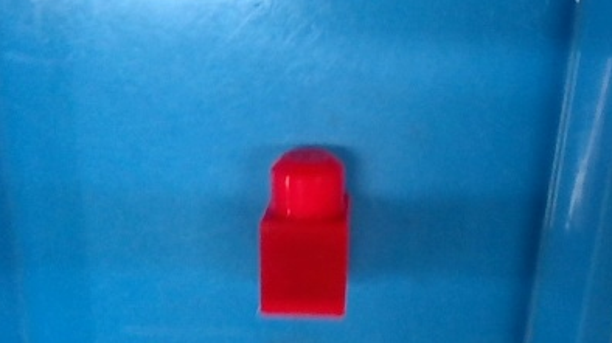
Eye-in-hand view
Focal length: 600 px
Q: Point to a red block, then give the depth in meters.
A: (305, 236), 0.211 meters
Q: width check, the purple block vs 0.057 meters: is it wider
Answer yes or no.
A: not in frame
